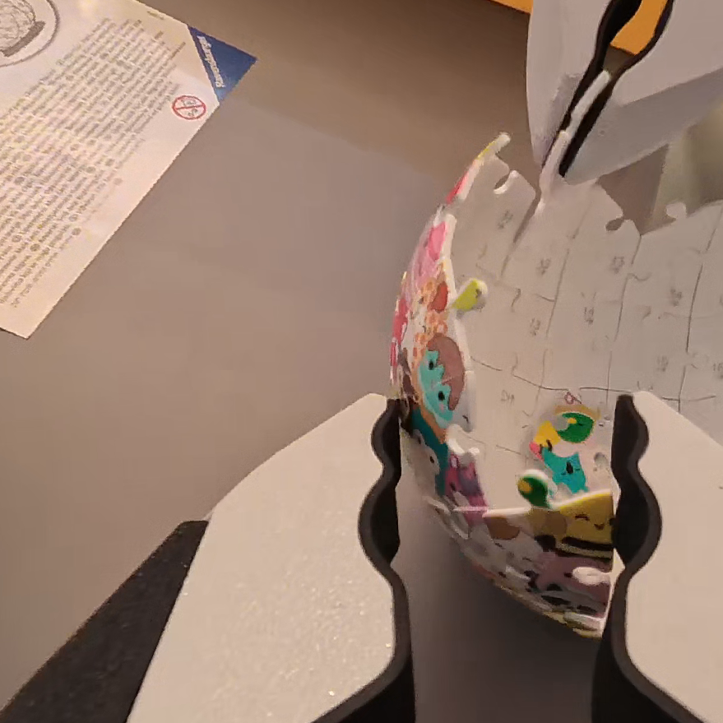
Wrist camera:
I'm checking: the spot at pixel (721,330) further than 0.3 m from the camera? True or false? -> False
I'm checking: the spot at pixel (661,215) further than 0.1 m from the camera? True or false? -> True
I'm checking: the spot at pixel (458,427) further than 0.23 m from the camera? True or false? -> False
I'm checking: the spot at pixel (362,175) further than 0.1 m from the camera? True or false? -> True
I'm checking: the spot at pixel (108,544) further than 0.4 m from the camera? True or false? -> False
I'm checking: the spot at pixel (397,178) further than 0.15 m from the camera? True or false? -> True
